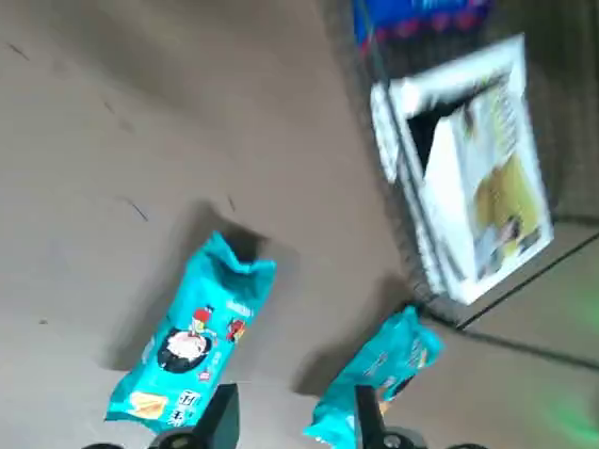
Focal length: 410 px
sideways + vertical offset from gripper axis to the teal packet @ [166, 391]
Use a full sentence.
In the end effector's frame, pointing the fingers straight at the teal packet @ [166, 391] calls for a shift of 8.2cm to the left and 3.4cm down.
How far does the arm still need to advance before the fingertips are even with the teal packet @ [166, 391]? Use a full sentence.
The axial distance from the jaws to the teal packet @ [166, 391] is 8.1cm.
